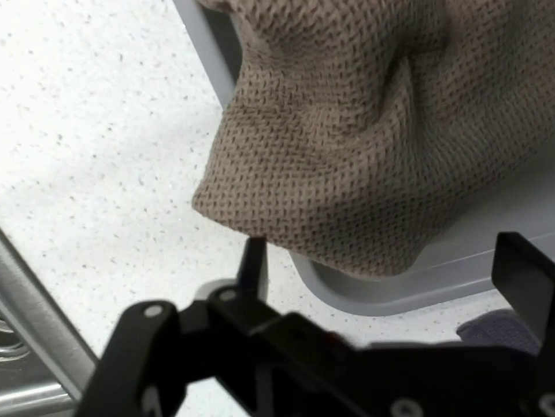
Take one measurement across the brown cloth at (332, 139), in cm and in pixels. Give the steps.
Actual span ≈ 17.2 cm
Opposite edges: (215, 139), (546, 139)
Span in the image = 546 - 215 = 331 px
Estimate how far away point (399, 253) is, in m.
0.235
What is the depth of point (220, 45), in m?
0.214
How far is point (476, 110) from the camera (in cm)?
21.0
